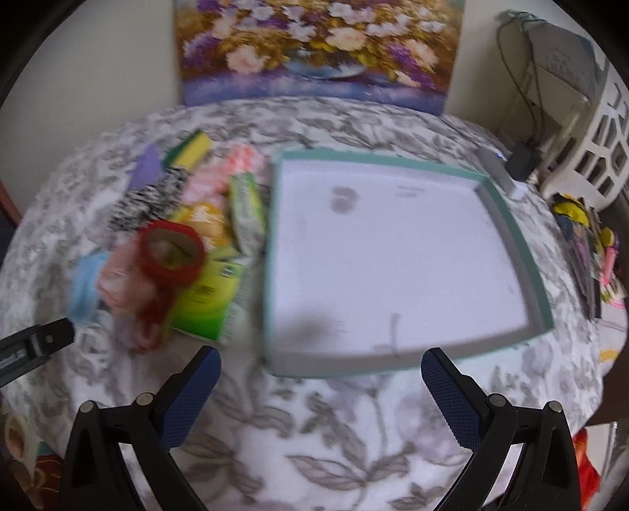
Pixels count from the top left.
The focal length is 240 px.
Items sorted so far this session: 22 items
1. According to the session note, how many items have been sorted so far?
22 items
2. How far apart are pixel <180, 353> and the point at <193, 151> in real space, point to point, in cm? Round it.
About 23 centimetres, straight-line.
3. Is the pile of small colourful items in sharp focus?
No, the pile looks blurry.
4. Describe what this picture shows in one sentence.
A robot gripper's view of a round table with a floral cover, holding a cluster of colourful items beside a white tray with a teal rim, with a flower painting behind.
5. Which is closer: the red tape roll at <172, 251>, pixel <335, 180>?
The red tape roll at <172, 251> is closer to the camera.
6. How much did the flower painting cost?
The photo can't tell us that.
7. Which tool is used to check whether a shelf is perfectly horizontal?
A spirit level
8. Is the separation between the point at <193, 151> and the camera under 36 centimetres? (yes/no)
Yes.
